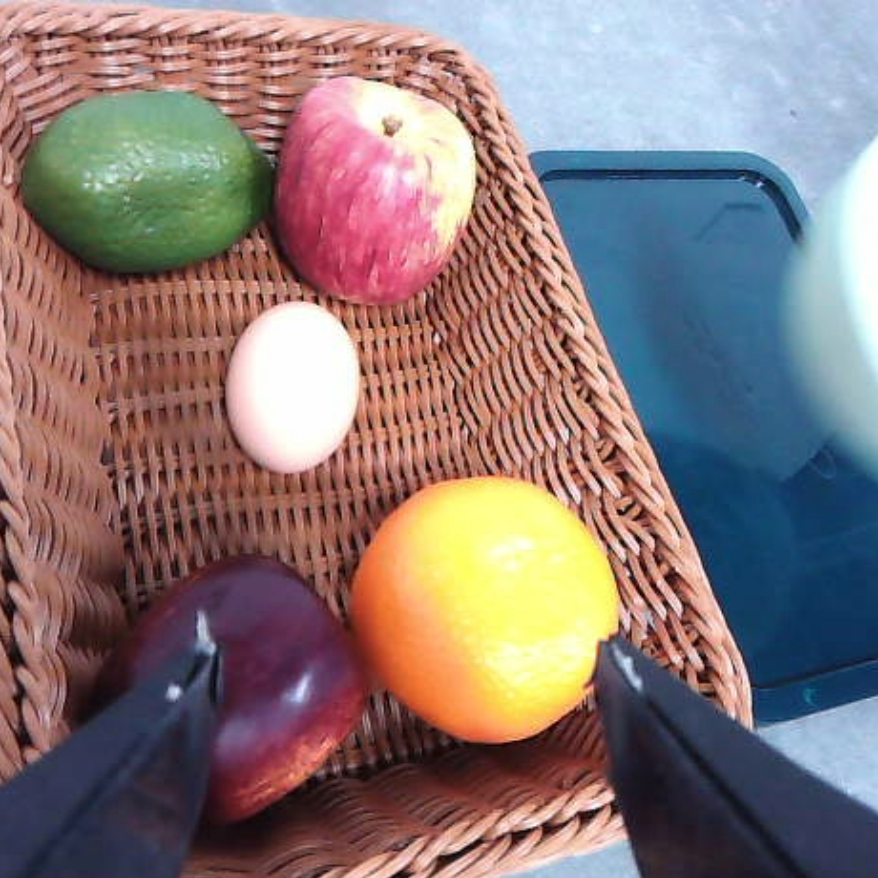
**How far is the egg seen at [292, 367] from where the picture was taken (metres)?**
0.27 m

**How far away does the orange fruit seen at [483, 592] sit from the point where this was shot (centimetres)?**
23 cm

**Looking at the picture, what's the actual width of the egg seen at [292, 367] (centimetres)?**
4 cm

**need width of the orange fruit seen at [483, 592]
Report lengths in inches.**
3 in

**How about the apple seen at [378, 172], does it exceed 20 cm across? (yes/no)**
no

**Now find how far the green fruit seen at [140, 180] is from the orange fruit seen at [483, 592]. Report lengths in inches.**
7 in

